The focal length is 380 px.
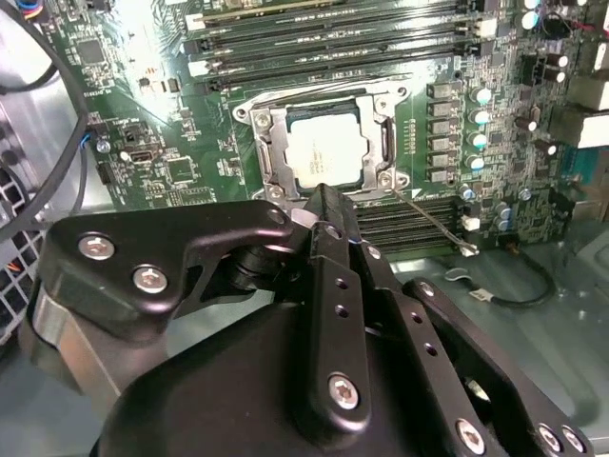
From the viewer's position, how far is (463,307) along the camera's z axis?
0.771ft

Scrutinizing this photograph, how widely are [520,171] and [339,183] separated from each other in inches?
4.69

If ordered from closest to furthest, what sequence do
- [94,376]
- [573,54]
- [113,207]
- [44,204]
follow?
[94,376]
[44,204]
[573,54]
[113,207]

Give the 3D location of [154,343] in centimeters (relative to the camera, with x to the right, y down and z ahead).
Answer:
(-2.8, 2.2, 7.1)

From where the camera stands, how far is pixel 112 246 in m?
0.072

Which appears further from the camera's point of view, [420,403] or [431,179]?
[431,179]

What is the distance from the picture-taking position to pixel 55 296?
67 mm

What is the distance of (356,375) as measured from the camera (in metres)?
0.067

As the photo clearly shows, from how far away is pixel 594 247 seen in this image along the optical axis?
0.212 m

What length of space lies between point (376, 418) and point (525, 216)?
243mm

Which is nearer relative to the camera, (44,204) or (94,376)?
(94,376)

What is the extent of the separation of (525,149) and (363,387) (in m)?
0.229

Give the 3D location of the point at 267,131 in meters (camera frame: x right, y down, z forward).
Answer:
(-0.021, -0.057, 0.226)

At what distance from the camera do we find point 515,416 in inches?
3.27

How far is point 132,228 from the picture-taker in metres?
0.079

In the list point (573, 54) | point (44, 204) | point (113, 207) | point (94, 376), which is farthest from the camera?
point (113, 207)

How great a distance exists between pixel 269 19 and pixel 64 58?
11.7 cm

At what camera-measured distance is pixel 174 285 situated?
0.071m

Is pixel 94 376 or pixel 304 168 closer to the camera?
pixel 94 376

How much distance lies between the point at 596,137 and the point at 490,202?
6.8cm

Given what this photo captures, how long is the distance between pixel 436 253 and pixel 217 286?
0.681 ft

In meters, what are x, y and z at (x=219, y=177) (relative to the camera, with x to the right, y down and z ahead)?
(-0.054, -0.032, 0.243)

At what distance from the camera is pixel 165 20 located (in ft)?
0.654
